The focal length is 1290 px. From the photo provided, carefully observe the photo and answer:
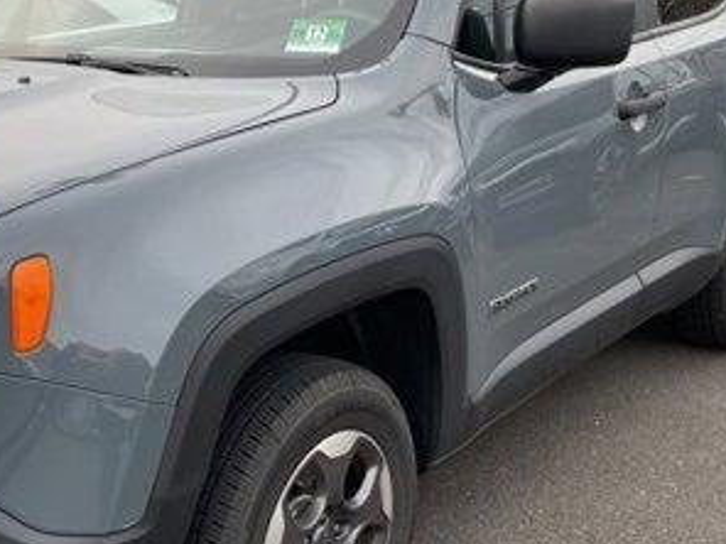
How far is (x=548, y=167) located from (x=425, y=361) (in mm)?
643

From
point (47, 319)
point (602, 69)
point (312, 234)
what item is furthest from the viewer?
point (602, 69)

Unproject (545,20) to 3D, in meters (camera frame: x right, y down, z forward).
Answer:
(0.40, -0.56, 2.96)

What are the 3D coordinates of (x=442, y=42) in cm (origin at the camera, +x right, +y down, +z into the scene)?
(18, -53, 302)

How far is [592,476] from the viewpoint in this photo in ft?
13.3

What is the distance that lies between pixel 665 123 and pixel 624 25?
1.01 meters

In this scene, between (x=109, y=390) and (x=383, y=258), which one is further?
(x=383, y=258)

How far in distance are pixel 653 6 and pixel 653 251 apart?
74cm

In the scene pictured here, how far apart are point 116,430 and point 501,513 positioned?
190 cm

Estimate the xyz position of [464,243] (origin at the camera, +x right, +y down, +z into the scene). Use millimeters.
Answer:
(226, -62, 2943)

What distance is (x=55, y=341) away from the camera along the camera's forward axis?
208 cm

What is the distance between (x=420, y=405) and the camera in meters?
3.03

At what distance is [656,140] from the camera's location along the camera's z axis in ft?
12.9

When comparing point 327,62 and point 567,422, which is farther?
point 567,422

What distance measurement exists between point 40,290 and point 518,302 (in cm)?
149

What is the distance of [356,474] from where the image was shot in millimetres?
2842

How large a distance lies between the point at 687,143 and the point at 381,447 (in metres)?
1.81

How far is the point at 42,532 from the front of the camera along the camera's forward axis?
2090 mm

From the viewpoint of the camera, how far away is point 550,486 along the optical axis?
3976 millimetres

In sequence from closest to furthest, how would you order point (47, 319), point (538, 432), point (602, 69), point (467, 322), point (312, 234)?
point (47, 319) < point (312, 234) < point (467, 322) < point (602, 69) < point (538, 432)

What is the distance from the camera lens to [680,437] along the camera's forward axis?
4.39 meters

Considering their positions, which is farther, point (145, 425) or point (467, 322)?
point (467, 322)

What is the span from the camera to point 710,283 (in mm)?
4779
